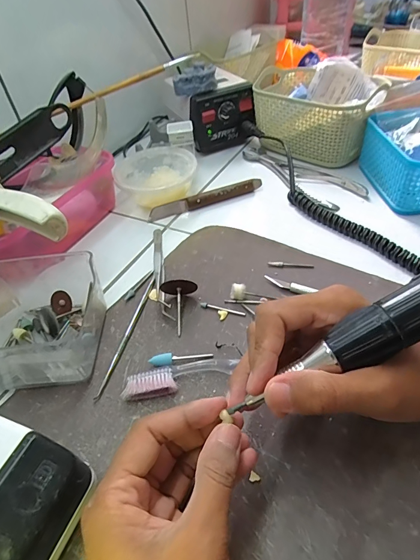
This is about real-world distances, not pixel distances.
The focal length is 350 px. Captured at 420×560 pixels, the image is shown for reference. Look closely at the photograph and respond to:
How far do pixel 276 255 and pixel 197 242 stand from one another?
8.8 centimetres

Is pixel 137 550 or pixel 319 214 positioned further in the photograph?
pixel 319 214

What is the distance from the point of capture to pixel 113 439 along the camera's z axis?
0.244 metres

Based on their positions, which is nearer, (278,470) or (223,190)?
(278,470)

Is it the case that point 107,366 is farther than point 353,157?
No

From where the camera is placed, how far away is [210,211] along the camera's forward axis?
0.436 metres

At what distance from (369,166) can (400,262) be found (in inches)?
6.38

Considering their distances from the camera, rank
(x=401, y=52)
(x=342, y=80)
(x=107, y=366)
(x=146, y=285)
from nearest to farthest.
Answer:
(x=107, y=366), (x=146, y=285), (x=342, y=80), (x=401, y=52)

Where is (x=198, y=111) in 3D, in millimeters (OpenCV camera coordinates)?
(-16, -236, 494)

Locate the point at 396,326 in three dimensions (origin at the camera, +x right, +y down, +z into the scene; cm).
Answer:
(9.0, 2.3, 17.1)

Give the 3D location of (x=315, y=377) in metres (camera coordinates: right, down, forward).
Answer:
(0.051, 0.047, 0.171)

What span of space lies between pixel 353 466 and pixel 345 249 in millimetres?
220

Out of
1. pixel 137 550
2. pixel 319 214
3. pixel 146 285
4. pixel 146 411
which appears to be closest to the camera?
pixel 137 550

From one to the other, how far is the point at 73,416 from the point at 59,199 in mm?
236

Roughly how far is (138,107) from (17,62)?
32.6cm

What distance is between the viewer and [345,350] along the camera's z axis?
0.580 ft

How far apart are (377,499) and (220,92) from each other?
48.3 cm

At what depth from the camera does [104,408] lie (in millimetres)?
261

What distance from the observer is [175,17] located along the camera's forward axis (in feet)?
2.147

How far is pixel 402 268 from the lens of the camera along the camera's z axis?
1.102 feet

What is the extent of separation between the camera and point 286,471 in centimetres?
22.0

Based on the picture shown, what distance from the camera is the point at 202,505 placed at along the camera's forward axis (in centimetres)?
15.6

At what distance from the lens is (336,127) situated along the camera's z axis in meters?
0.427
